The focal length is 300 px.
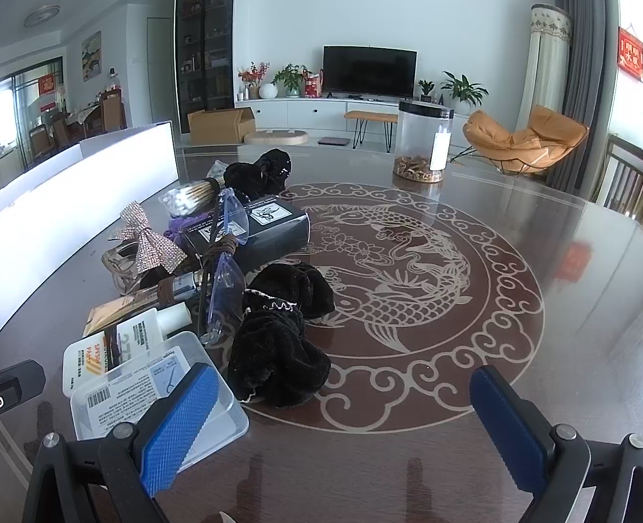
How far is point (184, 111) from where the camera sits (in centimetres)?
316.8

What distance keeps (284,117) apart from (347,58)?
869 millimetres

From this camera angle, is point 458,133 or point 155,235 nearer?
point 155,235

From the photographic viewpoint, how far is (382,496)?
0.336ft

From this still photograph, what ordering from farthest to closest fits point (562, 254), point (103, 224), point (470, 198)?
point (470, 198) → point (103, 224) → point (562, 254)

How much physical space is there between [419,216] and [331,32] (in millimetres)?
3015

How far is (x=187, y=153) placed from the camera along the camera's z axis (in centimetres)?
59.0

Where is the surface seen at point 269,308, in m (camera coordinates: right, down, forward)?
(-0.028, 0.025, 0.157)

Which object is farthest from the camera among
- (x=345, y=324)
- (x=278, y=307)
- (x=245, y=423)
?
(x=345, y=324)

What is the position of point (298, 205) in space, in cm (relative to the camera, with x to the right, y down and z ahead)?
(-2.7, -6.5, 34.2)

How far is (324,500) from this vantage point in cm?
10.2

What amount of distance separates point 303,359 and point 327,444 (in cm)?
4.4

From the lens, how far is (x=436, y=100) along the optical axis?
245.1 cm

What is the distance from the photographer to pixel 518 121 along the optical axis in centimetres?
226.6

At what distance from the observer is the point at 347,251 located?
0.262m

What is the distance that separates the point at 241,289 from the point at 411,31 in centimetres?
309.0

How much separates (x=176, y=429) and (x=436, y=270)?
222 mm

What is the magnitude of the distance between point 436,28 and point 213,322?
3.157m

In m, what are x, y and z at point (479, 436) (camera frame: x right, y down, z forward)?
(0.082, 0.091, 0.121)

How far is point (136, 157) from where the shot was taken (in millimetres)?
346

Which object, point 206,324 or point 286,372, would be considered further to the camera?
point 206,324

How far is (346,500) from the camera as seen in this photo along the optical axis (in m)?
0.102

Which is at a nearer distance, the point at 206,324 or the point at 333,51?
the point at 206,324
